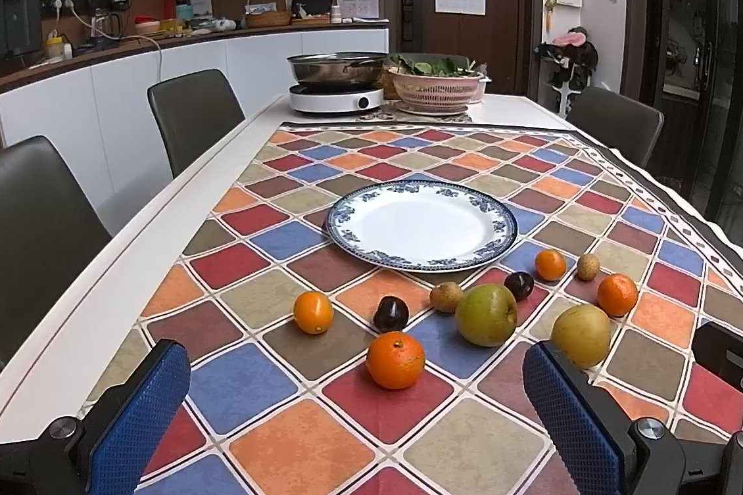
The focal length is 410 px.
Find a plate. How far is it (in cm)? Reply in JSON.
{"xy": [410, 225], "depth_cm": 46.4}
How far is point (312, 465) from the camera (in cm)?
21.0
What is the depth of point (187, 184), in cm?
60.4
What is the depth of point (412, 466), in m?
0.207
